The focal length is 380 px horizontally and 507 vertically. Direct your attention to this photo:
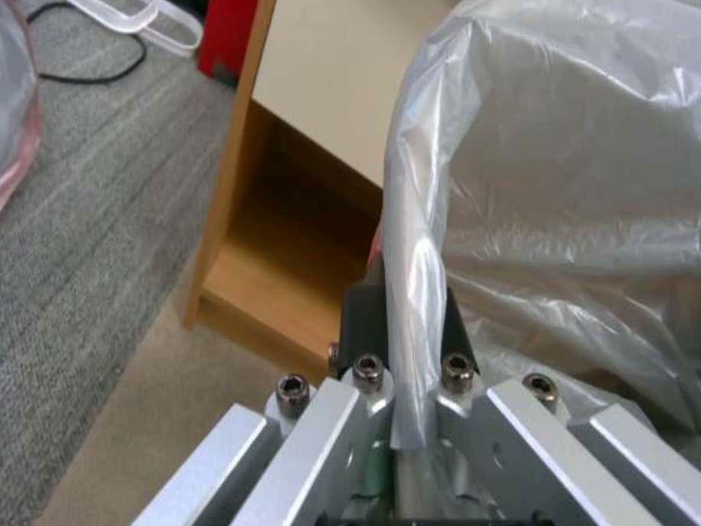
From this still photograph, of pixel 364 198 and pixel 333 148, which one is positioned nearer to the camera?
pixel 333 148

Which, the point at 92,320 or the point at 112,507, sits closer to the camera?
the point at 112,507

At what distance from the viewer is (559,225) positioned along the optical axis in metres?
0.184

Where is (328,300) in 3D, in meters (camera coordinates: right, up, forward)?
(-0.032, -0.042, 0.560)

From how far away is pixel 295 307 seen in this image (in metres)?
0.520

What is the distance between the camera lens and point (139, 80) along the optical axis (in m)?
0.721

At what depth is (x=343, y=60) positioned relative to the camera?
1.011 ft

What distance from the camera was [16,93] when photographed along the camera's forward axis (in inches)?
17.24

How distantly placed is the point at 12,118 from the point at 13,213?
0.098 metres

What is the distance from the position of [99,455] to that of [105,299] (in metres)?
0.153

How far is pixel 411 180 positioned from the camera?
0.116 m

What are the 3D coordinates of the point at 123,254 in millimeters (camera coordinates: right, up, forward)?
(-311, 9, 514)

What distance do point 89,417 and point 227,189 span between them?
23.4 centimetres

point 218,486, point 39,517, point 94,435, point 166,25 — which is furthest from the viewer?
point 166,25

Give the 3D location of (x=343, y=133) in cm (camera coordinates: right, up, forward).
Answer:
(-0.6, 8.8, 34.1)

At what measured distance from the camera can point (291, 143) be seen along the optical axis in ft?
2.270

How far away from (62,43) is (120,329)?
474 mm

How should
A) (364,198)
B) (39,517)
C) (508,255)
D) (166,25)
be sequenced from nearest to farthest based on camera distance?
(508,255), (39,517), (364,198), (166,25)

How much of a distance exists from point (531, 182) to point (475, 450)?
0.118 m

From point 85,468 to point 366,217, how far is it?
1.672 feet

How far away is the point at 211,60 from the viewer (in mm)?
827

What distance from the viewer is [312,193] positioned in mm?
681

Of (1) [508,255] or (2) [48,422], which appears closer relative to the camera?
(1) [508,255]
